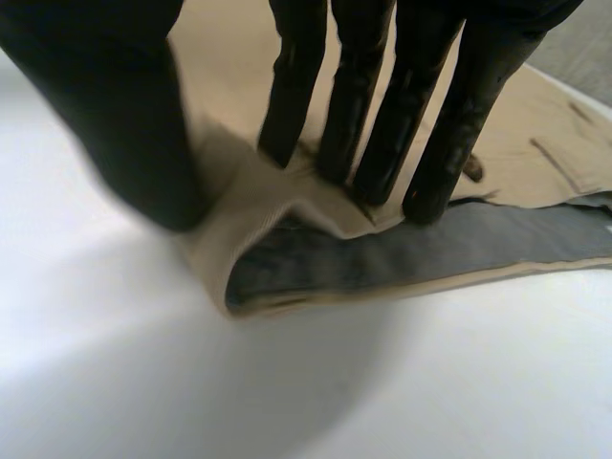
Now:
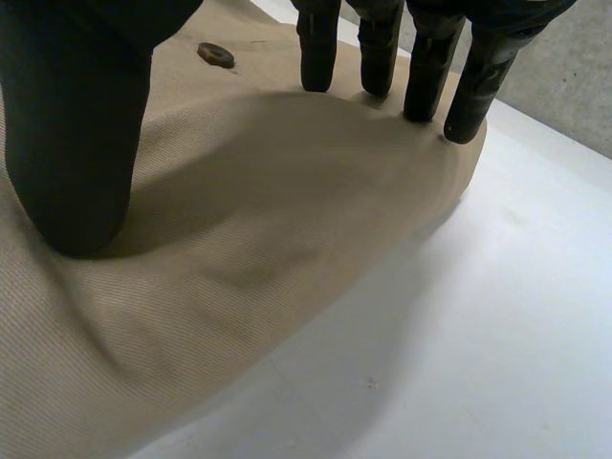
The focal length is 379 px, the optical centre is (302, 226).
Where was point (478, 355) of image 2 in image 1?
out of view
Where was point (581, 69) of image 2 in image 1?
out of view
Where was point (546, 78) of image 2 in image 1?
out of view
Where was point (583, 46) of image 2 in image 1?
out of view
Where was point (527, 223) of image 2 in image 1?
out of view
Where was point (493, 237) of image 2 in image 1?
out of view
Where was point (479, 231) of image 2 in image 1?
out of view
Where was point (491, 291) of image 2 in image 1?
out of view
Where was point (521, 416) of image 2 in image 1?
out of view
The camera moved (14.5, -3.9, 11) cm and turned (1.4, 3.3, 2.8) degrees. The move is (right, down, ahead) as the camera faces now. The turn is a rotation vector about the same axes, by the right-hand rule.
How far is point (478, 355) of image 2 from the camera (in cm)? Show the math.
Same point in image 1: out of view, so can't triangulate
Depth ~ 13.9 cm
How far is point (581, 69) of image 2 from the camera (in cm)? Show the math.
Same point in image 1: out of view, so can't triangulate
Depth ~ 46.6 cm
